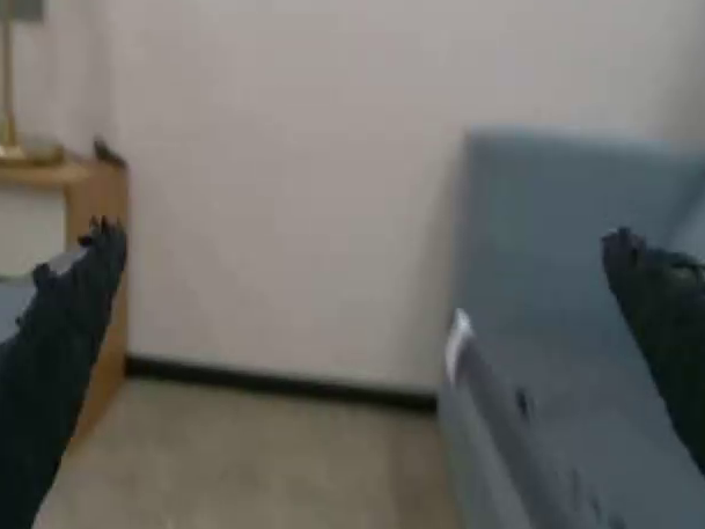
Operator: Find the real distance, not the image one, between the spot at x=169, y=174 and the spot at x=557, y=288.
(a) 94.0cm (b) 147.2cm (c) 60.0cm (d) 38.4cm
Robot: (a) 94.0cm
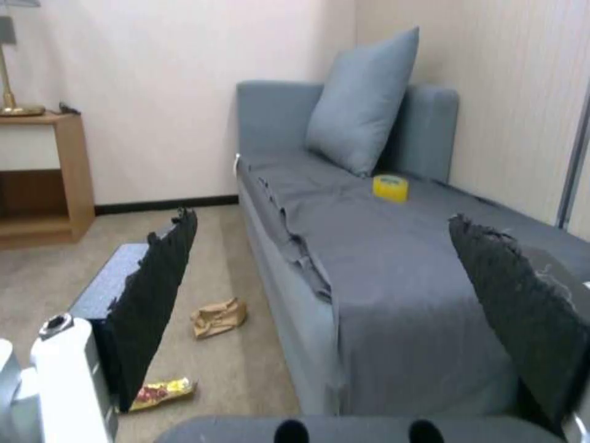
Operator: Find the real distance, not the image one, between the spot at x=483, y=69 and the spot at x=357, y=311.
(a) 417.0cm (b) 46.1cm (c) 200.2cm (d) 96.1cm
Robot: (d) 96.1cm
